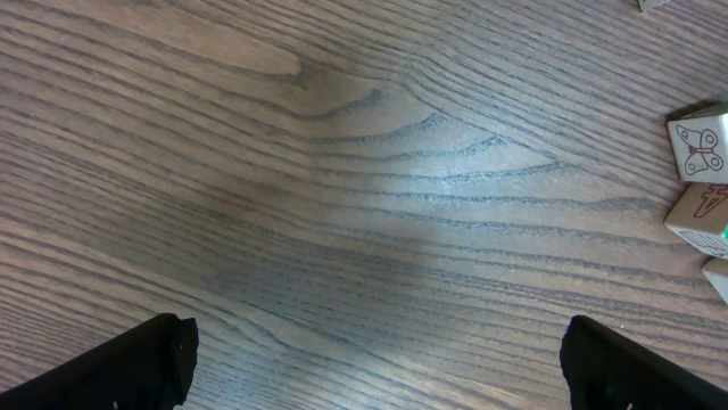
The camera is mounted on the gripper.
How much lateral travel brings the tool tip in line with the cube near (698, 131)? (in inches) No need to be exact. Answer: Probably 6 in to the right.
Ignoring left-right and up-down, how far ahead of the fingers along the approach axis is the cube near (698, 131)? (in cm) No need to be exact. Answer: Approx. 9 cm.
